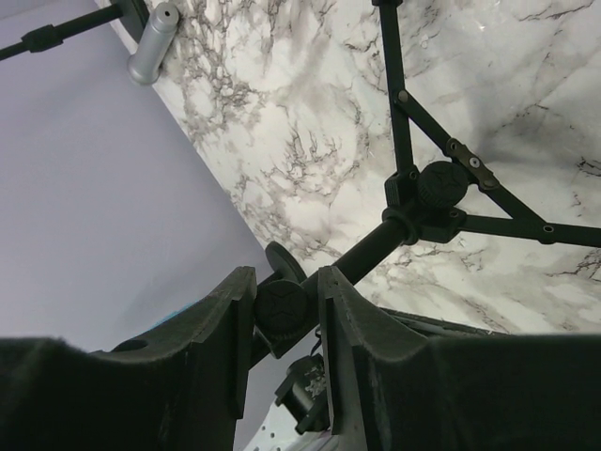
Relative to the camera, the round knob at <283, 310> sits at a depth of 14 centimetres.
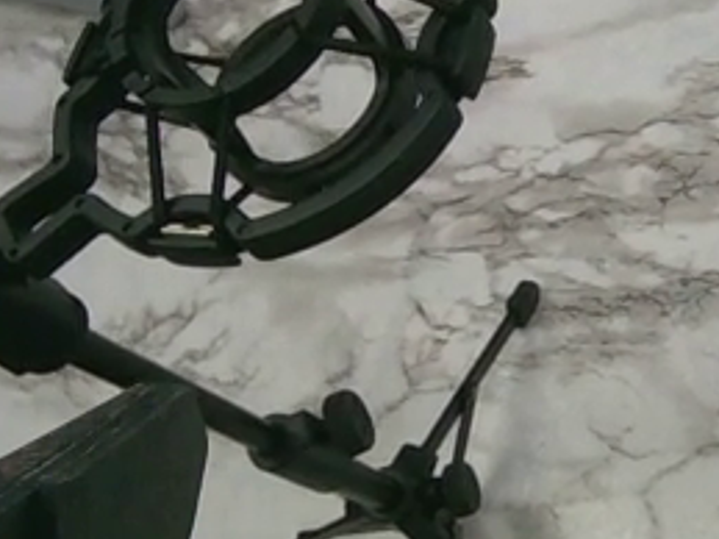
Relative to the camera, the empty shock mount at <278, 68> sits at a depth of 21 centimetres.
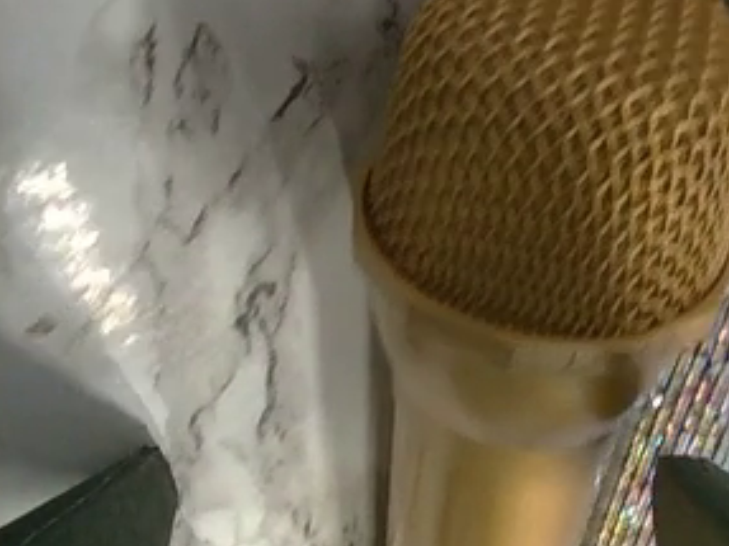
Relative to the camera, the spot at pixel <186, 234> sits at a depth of 13 centimetres.
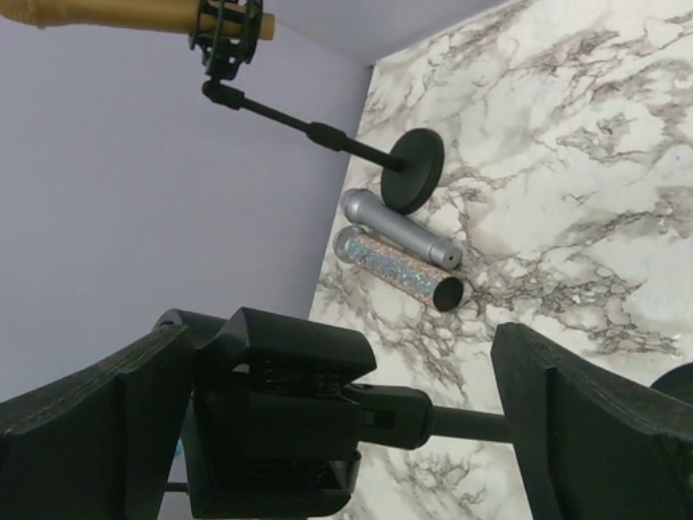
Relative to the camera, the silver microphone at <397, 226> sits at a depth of 61 centimetres.
